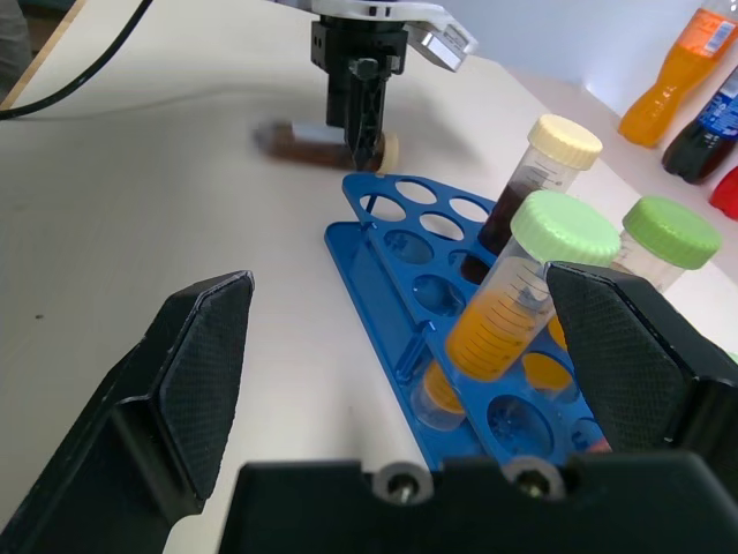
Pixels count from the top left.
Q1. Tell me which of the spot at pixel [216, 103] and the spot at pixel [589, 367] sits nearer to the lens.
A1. The spot at pixel [589, 367]

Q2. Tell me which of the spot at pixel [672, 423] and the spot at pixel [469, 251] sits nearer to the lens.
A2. The spot at pixel [672, 423]

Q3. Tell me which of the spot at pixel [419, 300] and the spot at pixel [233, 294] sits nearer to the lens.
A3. The spot at pixel [233, 294]

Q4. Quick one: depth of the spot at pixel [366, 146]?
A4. 32.7 centimetres

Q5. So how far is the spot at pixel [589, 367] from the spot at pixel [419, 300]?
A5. 13.8 centimetres

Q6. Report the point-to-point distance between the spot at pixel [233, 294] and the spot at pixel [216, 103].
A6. 32.7 centimetres

